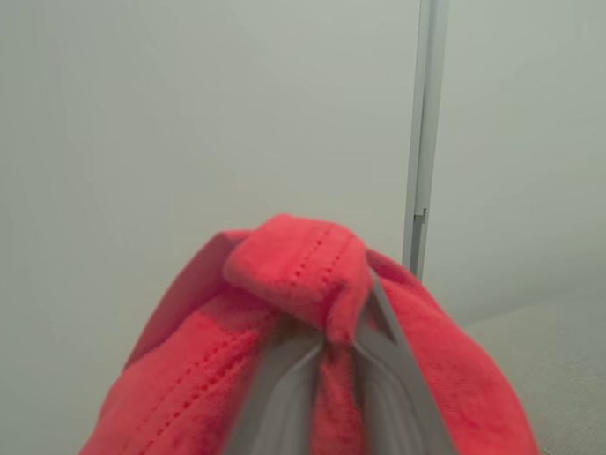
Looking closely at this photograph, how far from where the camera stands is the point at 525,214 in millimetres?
1110

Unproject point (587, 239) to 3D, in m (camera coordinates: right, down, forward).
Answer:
(0.879, 0.039, 1.266)

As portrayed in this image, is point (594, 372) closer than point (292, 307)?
No

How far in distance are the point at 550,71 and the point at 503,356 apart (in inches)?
29.94

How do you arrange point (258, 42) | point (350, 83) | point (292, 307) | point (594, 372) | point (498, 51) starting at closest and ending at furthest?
1. point (292, 307)
2. point (594, 372)
3. point (258, 42)
4. point (350, 83)
5. point (498, 51)

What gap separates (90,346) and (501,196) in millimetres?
922

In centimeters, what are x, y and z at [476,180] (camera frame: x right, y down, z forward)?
(40.4, -10.9, 98.2)

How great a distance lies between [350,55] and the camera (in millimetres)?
735

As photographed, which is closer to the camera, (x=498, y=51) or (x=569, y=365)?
(x=569, y=365)

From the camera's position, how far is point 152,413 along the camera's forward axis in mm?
82

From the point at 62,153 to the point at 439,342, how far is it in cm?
59.3

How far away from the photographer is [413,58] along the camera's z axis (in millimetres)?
800

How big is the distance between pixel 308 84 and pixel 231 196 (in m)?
0.22

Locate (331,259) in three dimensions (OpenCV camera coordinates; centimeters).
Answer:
(0.5, 0.6, 8.1)

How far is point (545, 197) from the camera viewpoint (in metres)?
1.13

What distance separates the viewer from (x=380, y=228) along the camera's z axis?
876mm

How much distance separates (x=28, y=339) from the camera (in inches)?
23.78

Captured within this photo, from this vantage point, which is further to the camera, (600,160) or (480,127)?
(600,160)

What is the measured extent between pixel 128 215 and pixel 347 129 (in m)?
0.39

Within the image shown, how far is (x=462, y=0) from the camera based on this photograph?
2.644ft

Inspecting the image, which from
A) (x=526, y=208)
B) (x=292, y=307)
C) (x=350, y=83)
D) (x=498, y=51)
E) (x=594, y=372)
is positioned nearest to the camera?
(x=292, y=307)

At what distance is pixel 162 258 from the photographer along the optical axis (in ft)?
2.19

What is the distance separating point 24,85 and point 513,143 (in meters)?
0.96
